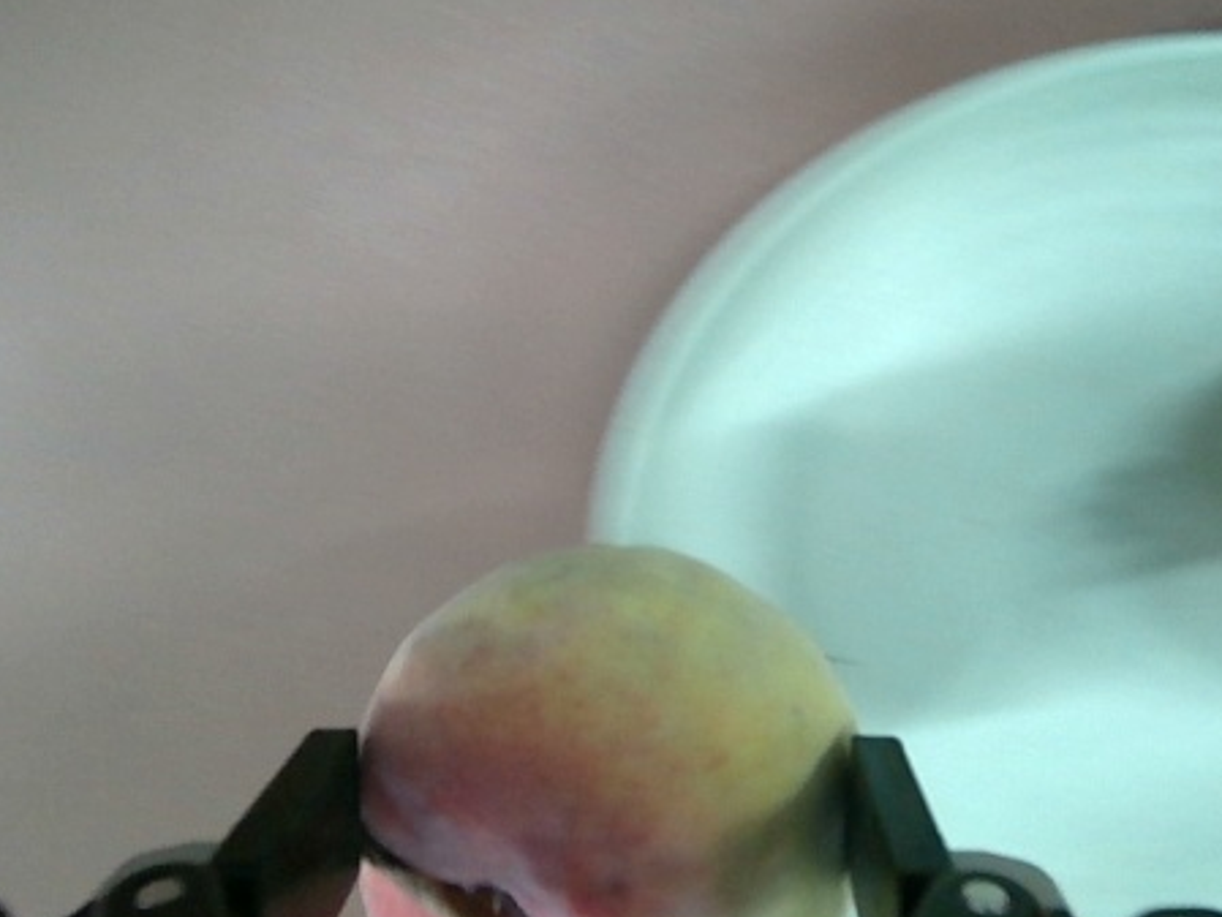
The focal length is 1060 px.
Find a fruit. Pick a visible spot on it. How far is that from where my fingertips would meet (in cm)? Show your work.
Where the fingertips would meet: at (612, 774), depth ≈ 16.4 cm
Fruit: at (605, 741), depth ≈ 13.2 cm
Ahead = object depth - fingertip depth = 13.2 - 16.4 = -3.2 cm
Right of the fingertips ≈ 0.1 cm
Down from the fingertips ≈ -1.6 cm
Straight-line distance = √(ahead² + right² + down²) = √((-3.2)² + 0.1² + (-1.6)²) = 3.6 cm
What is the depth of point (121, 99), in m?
0.26
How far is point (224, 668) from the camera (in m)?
0.30
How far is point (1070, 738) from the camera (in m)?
0.25
